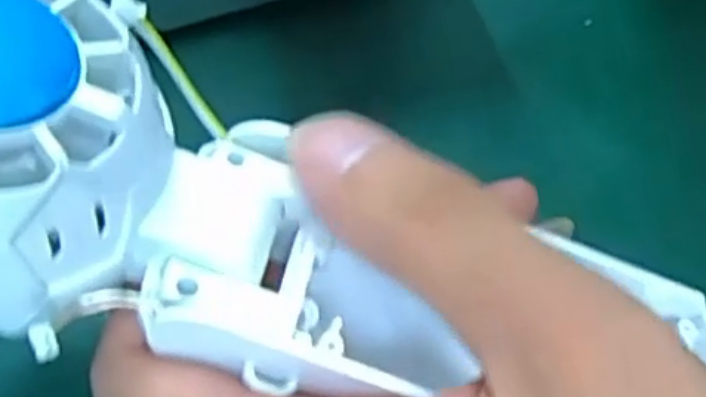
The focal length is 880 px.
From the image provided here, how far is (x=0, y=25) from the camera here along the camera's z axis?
13.8 centimetres

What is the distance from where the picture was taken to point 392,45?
0.266 metres

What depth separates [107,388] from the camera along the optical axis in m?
0.153

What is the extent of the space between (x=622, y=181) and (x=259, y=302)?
0.130 m

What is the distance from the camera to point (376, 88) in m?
0.259

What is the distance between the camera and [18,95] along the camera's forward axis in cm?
13.3

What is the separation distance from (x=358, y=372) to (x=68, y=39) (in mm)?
72

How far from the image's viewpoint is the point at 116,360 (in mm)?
155

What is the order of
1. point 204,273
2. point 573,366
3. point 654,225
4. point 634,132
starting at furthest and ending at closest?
point 634,132
point 654,225
point 204,273
point 573,366

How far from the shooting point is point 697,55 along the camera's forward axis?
274mm

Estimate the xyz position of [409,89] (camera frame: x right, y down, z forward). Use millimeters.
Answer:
(17, -32, 260)

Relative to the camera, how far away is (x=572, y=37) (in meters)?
0.273

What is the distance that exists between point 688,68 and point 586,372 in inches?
6.92

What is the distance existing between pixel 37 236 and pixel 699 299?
0.129 metres

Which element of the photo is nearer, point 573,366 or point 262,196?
point 573,366

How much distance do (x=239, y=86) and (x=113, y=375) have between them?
0.378ft

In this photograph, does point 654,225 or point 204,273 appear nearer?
point 204,273

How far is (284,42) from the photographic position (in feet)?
0.854

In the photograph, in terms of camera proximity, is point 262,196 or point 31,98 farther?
point 262,196

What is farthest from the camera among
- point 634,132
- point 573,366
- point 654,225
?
point 634,132

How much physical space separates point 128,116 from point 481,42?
154mm

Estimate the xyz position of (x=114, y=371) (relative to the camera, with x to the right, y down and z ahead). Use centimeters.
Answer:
(-4.1, 3.0, 15.4)

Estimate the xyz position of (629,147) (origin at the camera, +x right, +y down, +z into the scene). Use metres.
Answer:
(0.079, -0.015, 0.252)
